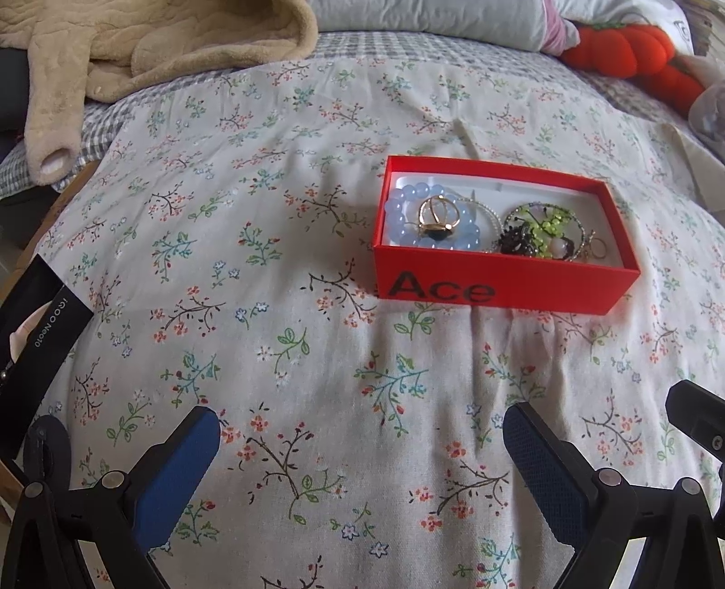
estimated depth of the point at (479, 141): 33 cm.
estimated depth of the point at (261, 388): 20 cm.
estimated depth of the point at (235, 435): 18 cm.
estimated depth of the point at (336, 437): 18 cm.
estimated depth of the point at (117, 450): 16 cm.
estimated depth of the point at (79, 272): 26 cm.
